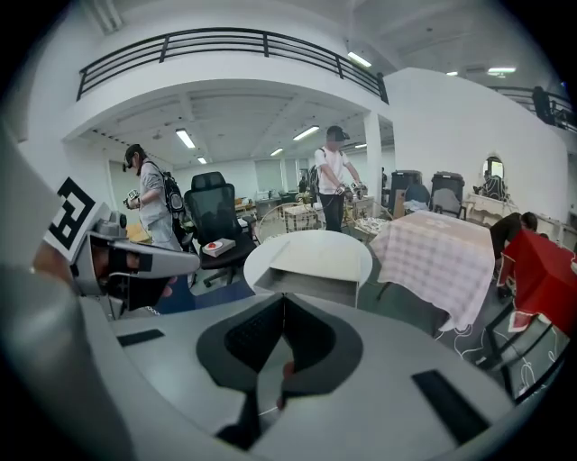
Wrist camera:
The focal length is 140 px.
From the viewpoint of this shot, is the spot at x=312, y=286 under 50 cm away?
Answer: Yep.
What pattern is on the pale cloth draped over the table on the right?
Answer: The pale cloth has a checked pattern.
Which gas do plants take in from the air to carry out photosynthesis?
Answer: Plants take in carbon dioxide for photosynthesis.
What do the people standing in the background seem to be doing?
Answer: They seem to be working with hand-held devices while wearing headgear and backpacks, perhaps recording demonstrations.
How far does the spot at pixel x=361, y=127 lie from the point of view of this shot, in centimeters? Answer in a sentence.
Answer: The spot at pixel x=361, y=127 has a depth from the camera of 333 cm.
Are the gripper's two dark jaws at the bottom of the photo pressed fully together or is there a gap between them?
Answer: There is a gap between the two jaws.
